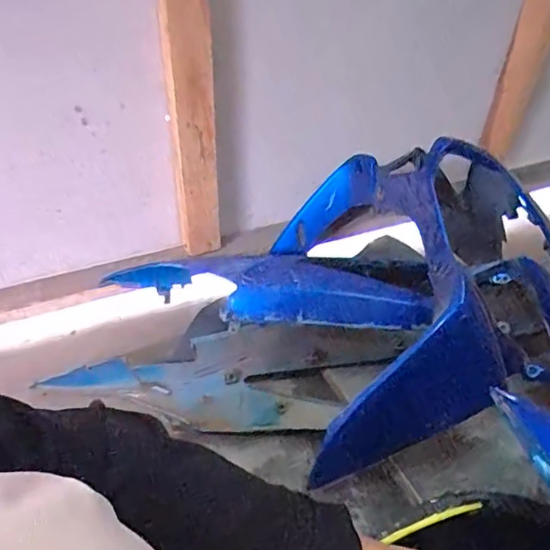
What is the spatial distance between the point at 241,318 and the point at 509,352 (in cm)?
35.0

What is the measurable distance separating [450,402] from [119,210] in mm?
595

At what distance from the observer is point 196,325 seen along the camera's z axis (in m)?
0.839

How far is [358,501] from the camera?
710 mm

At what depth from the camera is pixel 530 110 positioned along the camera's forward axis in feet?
3.730

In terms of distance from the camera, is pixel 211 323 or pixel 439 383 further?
pixel 211 323

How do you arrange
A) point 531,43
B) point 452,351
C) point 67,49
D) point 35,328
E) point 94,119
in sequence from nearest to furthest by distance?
point 67,49, point 452,351, point 94,119, point 35,328, point 531,43

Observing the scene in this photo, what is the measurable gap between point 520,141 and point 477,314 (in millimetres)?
766

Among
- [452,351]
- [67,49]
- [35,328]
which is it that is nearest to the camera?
[67,49]

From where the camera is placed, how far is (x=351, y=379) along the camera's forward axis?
33.04 inches

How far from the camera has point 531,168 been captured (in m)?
1.242

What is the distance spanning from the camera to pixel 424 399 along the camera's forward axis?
620 millimetres

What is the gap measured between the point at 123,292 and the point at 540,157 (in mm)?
1021

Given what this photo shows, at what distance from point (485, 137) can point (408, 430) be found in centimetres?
73.3

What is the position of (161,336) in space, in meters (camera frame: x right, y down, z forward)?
(-0.212, 0.116, 0.982)

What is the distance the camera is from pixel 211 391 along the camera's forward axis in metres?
0.820

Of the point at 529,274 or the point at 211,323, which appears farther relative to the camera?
the point at 211,323

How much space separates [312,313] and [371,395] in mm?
157

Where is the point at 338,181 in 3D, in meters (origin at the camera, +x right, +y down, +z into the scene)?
(0.103, -0.150, 0.842)

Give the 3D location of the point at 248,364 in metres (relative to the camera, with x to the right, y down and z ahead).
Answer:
(-0.041, 0.140, 0.820)

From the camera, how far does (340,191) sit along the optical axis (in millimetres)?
857

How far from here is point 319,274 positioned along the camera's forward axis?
762 millimetres
